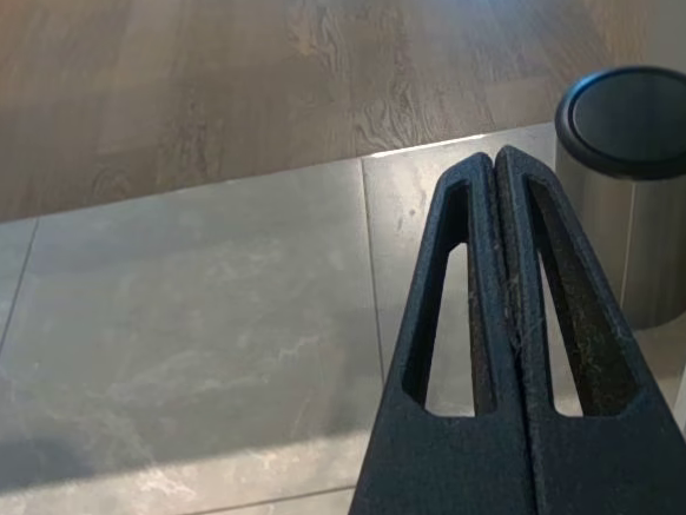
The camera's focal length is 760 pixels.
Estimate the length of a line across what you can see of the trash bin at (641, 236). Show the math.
Actual size ≈ 36.6 cm
Edges: (641, 67), (641, 328)
Size in pixels = 328 − 67 = 261 px
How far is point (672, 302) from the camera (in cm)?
106.3
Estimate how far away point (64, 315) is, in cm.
120.7
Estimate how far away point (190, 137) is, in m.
1.46
